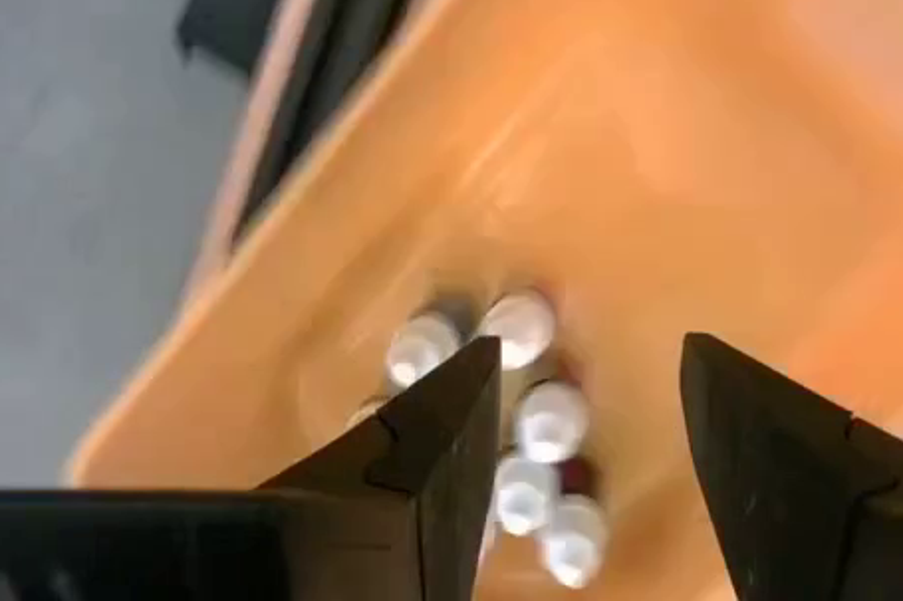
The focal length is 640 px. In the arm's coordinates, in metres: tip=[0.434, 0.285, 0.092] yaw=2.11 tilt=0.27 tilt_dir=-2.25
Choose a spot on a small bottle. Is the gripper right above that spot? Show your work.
Small bottle: at (518, 320)
Going straight down, the gripper lands at: (601, 285)
Error right in the picture ≈ -0.023 m
Error up in the picture ≈ -0.007 m
Picture right, in the arm's axes = (cos(yaw), sin(yaw)) = (cos(2.11), sin(2.11)) = (-0.513, 0.858)
Picture up, in the arm's axes = (-sin(yaw), cos(yaw)) = (-0.858, -0.513)
Move = error right × picture right + error up × picture up = -0.023 × (-0.513, 0.858) + (-0.007) × (-0.858, -0.513) = (0.018, -0.016) m
New position = tip + move = (0.434, 0.285) + (0.018, -0.016) = (0.452, 0.269) m
Length of the move = √(0.018² + (-0.016)²) = 0.024 m
Lined up (within 0.02 m)? 0.024 ≥ 0.02, so no
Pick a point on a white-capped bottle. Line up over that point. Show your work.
White-capped bottle: at (526, 480)
Going straight down, the gripper lands at: (601, 285)
Error right in the picture ≈ -0.019 m
Error up in the picture ≈ -0.048 m
Picture right, in the arm's axes = (cos(yaw), sin(yaw)) = (cos(2.11), sin(2.11)) = (-0.513, 0.858)
Picture up, in the arm's axes = (-sin(yaw), cos(yaw)) = (-0.858, -0.513)
Move = error right × picture right + error up × picture up = -0.019 × (-0.513, 0.858) + (-0.048) × (-0.858, -0.513) = (0.051, 0.008) m
New position = tip + move = (0.434, 0.285) + (0.051, 0.008) = (0.485, 0.293) m
Length of the move = √(0.051² + 0.008²) = 0.052 m
Lined up before moving (within 0.02 m)? 0.052 ≥ 0.02, so no
